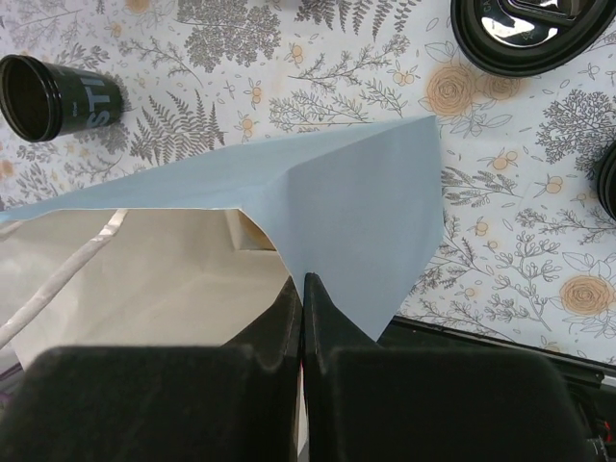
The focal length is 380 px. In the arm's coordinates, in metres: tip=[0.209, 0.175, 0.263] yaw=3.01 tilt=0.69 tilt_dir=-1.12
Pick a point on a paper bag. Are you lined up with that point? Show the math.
Paper bag: at (345, 201)
Where the gripper would land if it went straight down: (331, 259)
Gap right in the picture ≈ -0.001 m
Gap up in the picture ≈ 0.023 m
Picture right, in the arm's axes = (cos(yaw), sin(yaw)) = (cos(3.01), sin(3.01)) = (-0.991, 0.131)
Picture up, in the arm's axes = (-sin(yaw), cos(yaw)) = (-0.131, -0.991)
Move = gap right × picture right + gap up × picture up = -0.001 × (-0.991, 0.131) + 0.023 × (-0.131, -0.991) = (-0.002, -0.023) m
New position = tip + move = (0.209, 0.175) + (-0.002, -0.023) = (0.207, 0.152) m
Length of the move = √((-0.002)² + (-0.023)²) = 0.023 m
Lined up (within 0.02 m)? 0.023 ≥ 0.02, so no
